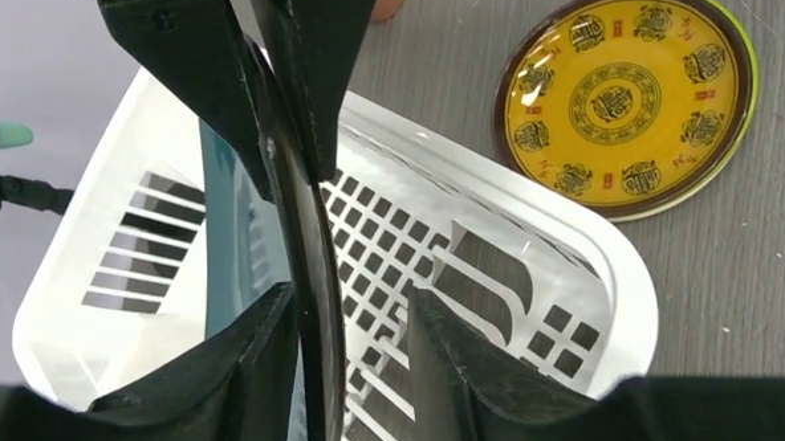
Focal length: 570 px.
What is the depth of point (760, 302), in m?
0.312
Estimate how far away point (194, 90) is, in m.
0.126
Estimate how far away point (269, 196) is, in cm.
16.3
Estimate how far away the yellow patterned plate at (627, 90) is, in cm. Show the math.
Actual size ≈ 14.9 cm
Edge pixels: (525, 39), (735, 147)
Size in pixels = sqrt((735 - 525)^2 + (147 - 39)^2) = 236 px
Depth = focal length * actual size / size in pixels = 570 * 14.9 / 236 = 36.0 cm
